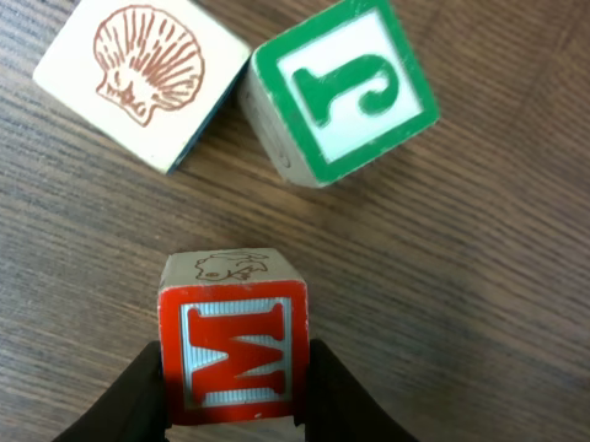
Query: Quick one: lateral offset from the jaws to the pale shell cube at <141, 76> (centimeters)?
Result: 1.7 left
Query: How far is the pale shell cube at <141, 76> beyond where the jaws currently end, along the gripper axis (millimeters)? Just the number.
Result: 8
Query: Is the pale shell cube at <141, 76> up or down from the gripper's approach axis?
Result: up
